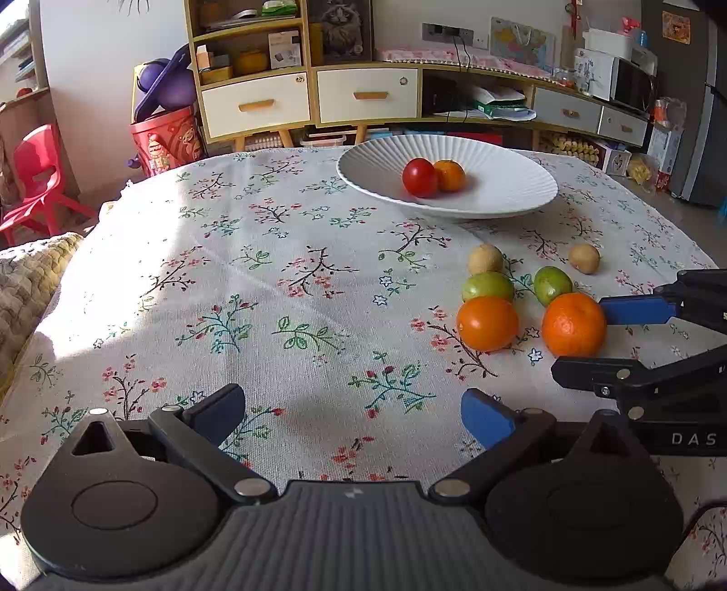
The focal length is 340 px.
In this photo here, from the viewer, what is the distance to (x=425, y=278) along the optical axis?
0.745ft

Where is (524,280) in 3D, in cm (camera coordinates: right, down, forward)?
(12.3, -2.2, 22.2)

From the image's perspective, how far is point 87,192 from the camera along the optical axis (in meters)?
1.17

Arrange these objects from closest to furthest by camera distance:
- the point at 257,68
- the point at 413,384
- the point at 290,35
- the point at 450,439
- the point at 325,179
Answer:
the point at 450,439 → the point at 413,384 → the point at 325,179 → the point at 290,35 → the point at 257,68

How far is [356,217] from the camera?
0.29 m

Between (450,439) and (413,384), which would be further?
(413,384)

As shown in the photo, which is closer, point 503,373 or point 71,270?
point 503,373

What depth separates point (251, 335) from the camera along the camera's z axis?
0.638 feet

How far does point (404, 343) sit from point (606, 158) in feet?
6.11

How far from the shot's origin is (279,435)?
0.15 metres

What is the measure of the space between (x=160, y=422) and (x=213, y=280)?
16.6 cm

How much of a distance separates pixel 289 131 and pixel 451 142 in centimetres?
92.1

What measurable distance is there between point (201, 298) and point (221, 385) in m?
0.08

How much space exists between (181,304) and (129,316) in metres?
0.04

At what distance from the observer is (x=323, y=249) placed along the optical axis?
0.25 meters

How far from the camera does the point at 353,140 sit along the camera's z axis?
3.806ft

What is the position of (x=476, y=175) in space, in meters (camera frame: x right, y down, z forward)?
(0.131, -0.146, 0.326)

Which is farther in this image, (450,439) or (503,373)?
(503,373)

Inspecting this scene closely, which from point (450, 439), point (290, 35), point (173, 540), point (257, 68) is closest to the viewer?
point (173, 540)

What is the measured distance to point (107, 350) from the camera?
0.18m

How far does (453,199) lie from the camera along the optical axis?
30.5cm

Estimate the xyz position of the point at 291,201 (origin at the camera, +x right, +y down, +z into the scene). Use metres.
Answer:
(-0.062, -0.109, 0.320)

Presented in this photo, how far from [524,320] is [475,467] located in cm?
15.8
